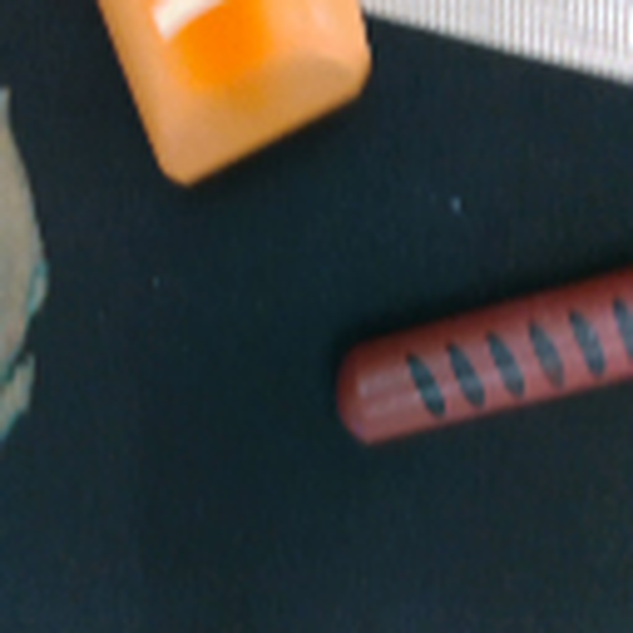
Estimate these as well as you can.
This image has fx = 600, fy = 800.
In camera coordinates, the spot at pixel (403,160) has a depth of 149 mm.
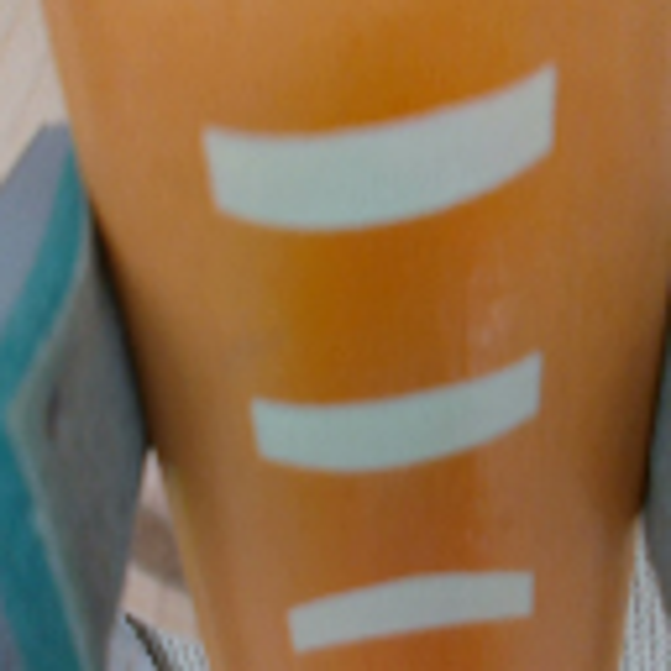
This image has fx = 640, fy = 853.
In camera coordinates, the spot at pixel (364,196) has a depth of 63 mm.
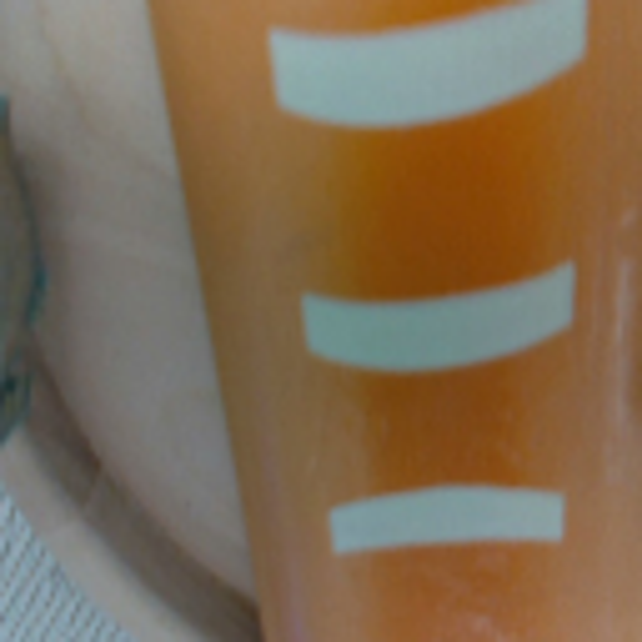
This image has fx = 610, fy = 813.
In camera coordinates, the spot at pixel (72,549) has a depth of 101 mm.
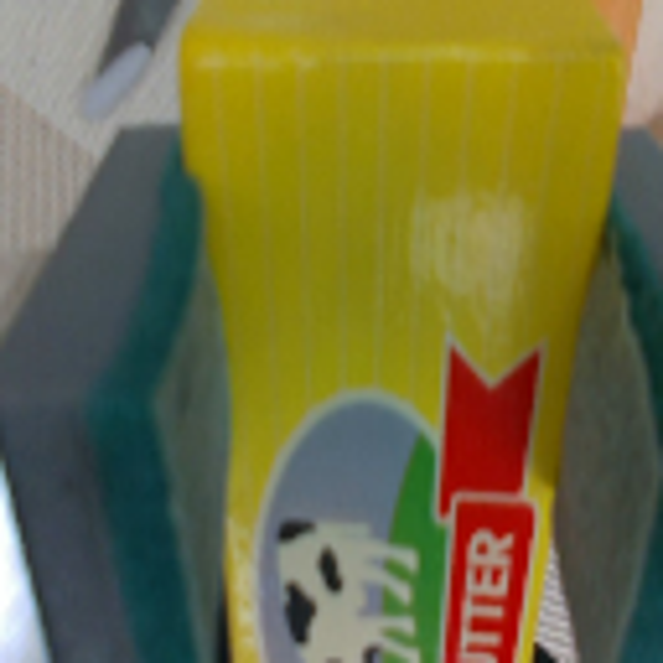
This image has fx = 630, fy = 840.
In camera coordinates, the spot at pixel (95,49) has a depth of 185 mm.
